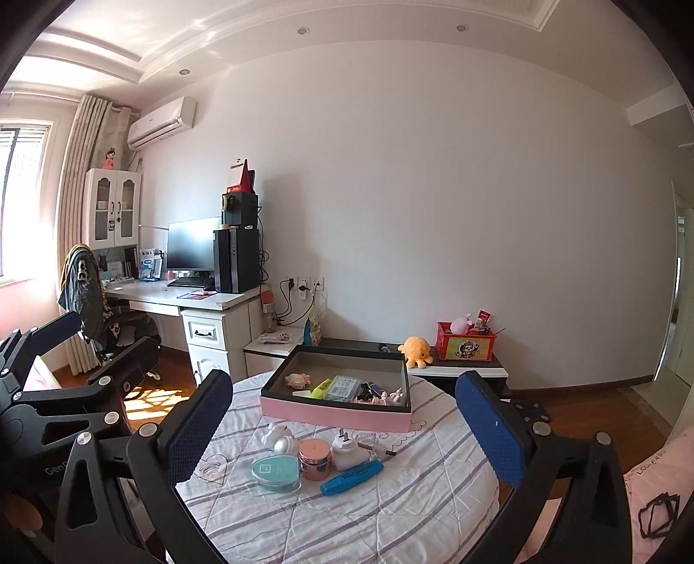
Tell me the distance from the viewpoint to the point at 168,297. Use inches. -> 52.9 in
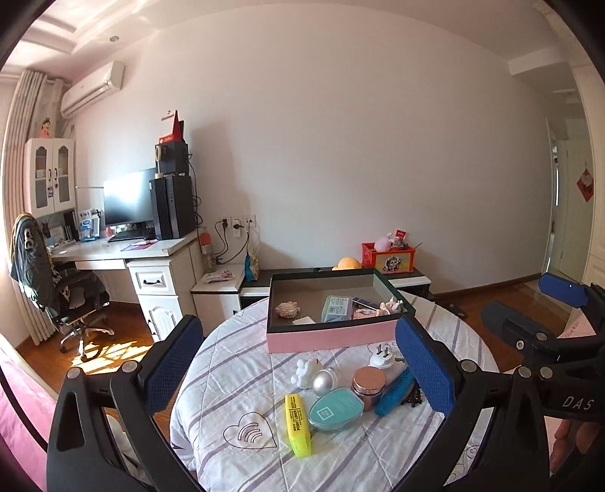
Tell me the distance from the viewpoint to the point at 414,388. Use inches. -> 10.5 in
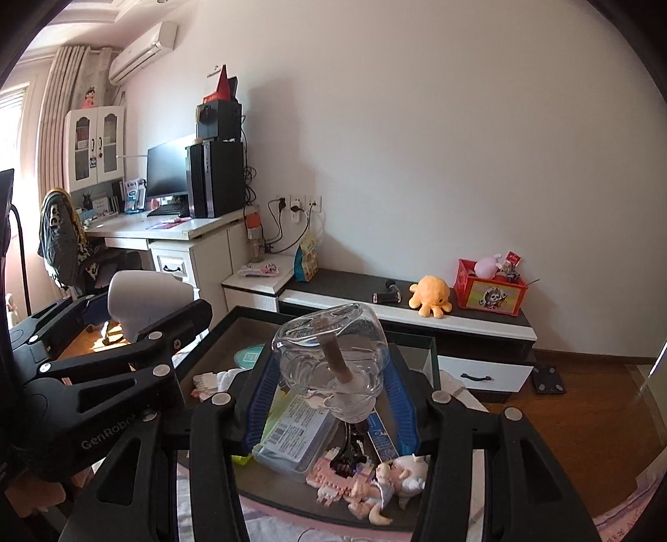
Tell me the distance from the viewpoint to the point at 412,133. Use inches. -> 39.5 in
